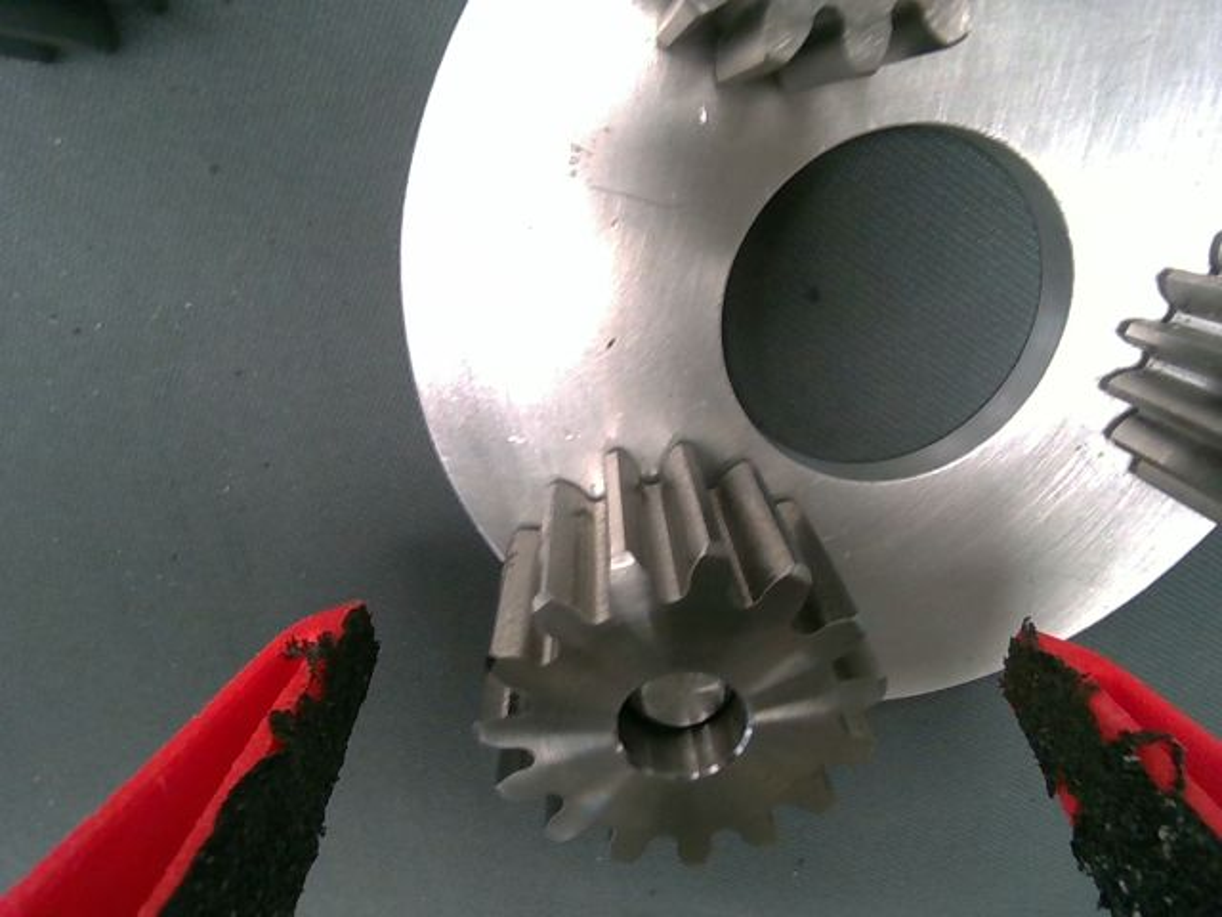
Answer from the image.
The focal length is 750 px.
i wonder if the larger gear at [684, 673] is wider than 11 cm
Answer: no
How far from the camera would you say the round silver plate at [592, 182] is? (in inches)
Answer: about 3.8 in
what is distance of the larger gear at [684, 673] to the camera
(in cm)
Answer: about 9.4 cm
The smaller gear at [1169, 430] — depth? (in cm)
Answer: about 10.7 cm
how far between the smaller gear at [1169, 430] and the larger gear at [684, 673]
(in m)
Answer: about 0.079 m
